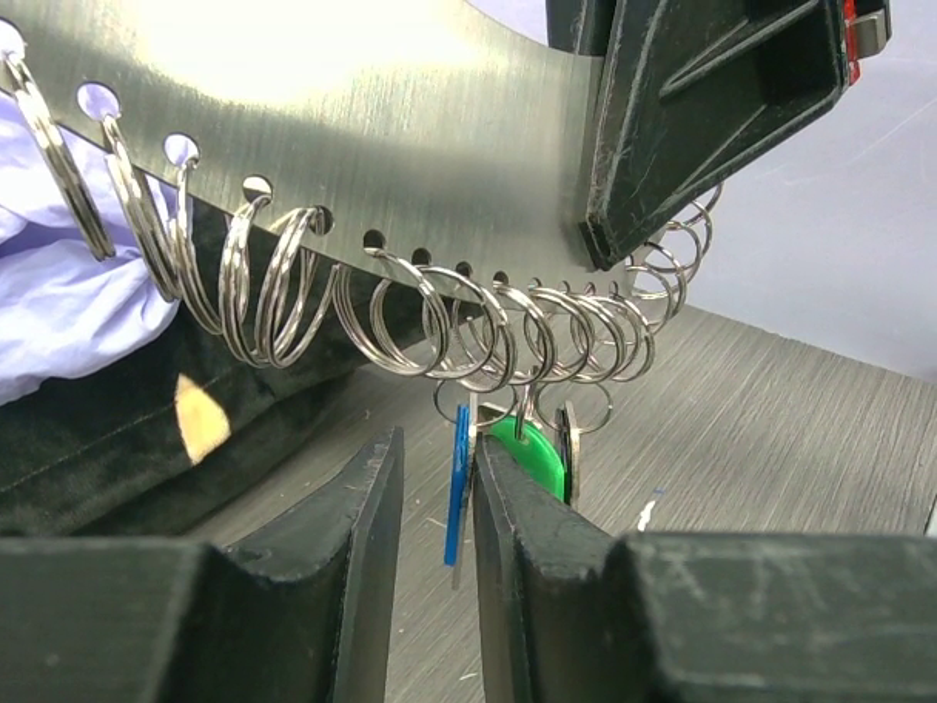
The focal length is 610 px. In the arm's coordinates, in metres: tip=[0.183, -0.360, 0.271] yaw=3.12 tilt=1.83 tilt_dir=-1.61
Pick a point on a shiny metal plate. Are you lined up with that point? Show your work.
Shiny metal plate: pixel (410, 116)
Going straight down, the gripper lands: below the image
Gap right in the image ≈ 0.002 m
Gap up in the image ≈ -0.015 m (as if seen from straight overhead; perspective puts the point's pixel above the landing spot)
Image right, in the arm's axes = (cos(yaw), sin(yaw)) = (cos(3.12), sin(3.12)) = (-1.000, 0.022)
Image up, in the arm's axes = (-sin(yaw), cos(yaw)) = (-0.022, -1.000)
Move = gap right * image right + gap up * image up = 0.002 * (-1.000, 0.022) + (-0.015) * (-0.022, -1.000) = (-0.002, 0.015) m
New position = tip + move = (0.183, -0.360) + (-0.002, 0.015) = (0.181, -0.345) m
Length of the move = sqrt((-0.002)^2 + 0.015^2) = 0.015 m
Lined up (within 0.02 m)? 0.015 < 0.02, so yes
